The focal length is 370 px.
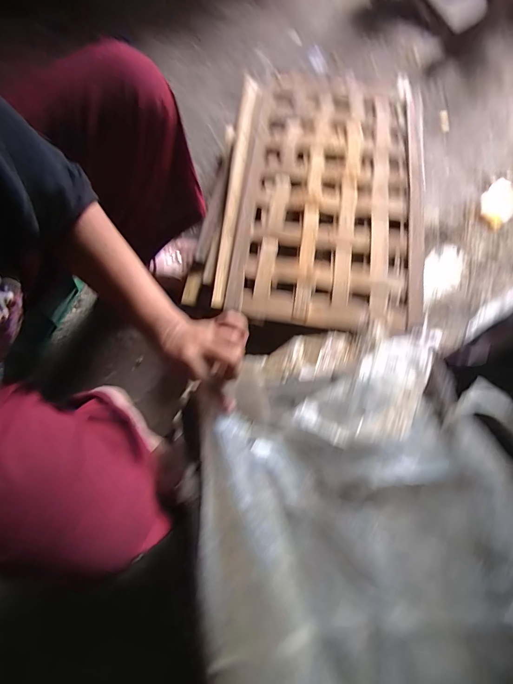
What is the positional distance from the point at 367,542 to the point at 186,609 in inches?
13.18

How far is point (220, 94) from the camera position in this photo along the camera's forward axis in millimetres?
1121

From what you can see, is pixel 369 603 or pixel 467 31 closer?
pixel 369 603

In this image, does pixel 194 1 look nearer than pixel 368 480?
No

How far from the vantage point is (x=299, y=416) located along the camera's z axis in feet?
1.474

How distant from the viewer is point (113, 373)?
829 millimetres

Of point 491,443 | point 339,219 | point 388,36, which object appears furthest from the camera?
point 388,36

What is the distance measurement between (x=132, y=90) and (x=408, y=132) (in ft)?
1.873

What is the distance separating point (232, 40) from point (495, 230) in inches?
41.47

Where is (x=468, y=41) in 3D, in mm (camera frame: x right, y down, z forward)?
(736, -1045, 1279)

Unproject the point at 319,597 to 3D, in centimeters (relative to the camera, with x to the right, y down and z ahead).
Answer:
(6.9, 28.1, 40.5)

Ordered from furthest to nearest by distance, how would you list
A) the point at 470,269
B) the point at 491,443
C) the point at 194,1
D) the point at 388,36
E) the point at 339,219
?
the point at 194,1, the point at 388,36, the point at 470,269, the point at 339,219, the point at 491,443

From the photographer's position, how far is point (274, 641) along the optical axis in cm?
37.7

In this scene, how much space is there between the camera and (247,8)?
1.231m

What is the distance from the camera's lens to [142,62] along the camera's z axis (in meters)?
0.467

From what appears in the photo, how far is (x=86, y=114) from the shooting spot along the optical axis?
1.583 ft

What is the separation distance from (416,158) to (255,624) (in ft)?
2.691

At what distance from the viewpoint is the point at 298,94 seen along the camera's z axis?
2.573 ft

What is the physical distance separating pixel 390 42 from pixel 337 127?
737 mm

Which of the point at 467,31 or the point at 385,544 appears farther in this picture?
the point at 467,31

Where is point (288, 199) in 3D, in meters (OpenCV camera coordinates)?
(0.061, -0.271, 0.702)

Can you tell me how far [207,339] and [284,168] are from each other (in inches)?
18.42

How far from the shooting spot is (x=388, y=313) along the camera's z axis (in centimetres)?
62.6
